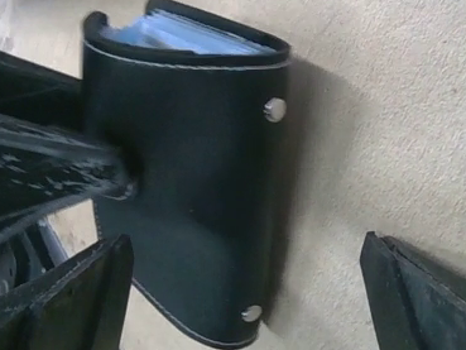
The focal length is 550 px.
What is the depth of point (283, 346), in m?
0.189
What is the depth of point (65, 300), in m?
0.093
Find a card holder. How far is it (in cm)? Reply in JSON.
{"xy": [188, 108], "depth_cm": 15.0}
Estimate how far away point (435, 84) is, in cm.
14.1
